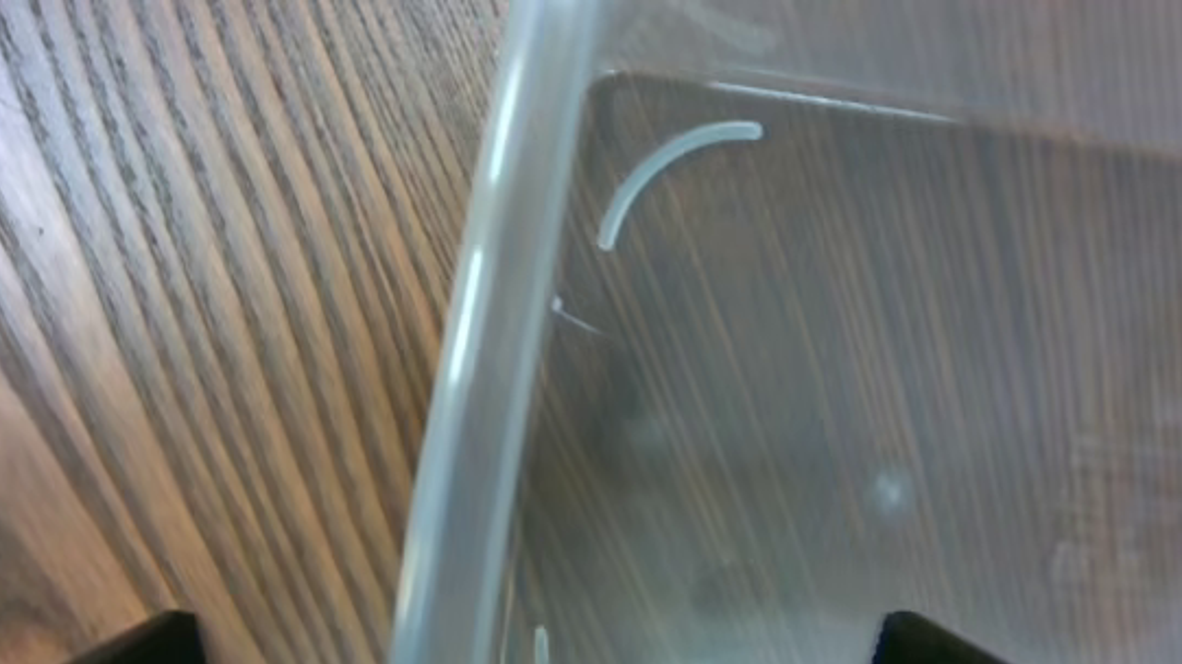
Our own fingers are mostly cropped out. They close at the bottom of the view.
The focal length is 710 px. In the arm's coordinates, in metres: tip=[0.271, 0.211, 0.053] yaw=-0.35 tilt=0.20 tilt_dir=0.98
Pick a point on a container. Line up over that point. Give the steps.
Container: pixel (842, 370)
Spot straight below the gripper: (525, 472)
Error right in the image: about 0.071 m
Error up in the image: about 0.023 m
Image right, in the arm's axes = (cos(yaw), sin(yaw)) = (cos(-0.35), sin(-0.35)) = (0.939, -0.343)
Image up, in the arm's axes = (-sin(yaw), cos(yaw)) = (0.343, 0.939)
Move = error right * image right + error up * image up = 0.071 * (0.939, -0.343) + 0.023 * (0.343, 0.939) = (0.075, -0.003) m
New position = tip + move = (0.271, 0.211) + (0.075, -0.003) = (0.346, 0.208) m
Distance to move = sqrt(0.075^2 + (-0.003)^2) = 0.075 m
Lined up before the move (within 0.02 m)? 0.075 >= 0.02, so no
